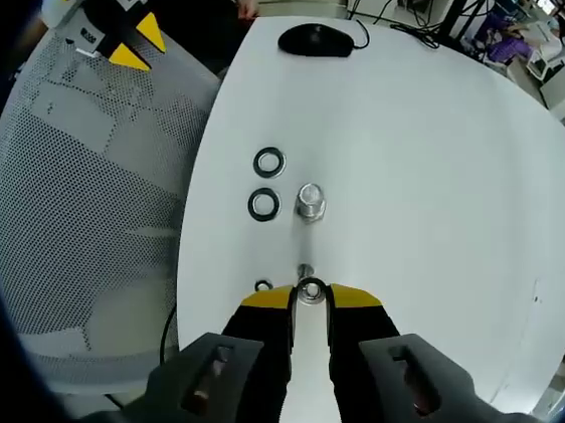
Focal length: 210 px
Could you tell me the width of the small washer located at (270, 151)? 35 mm or so.
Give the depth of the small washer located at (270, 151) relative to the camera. I'd say 231 mm.
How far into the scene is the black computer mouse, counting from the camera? Its depth is about 245 mm.
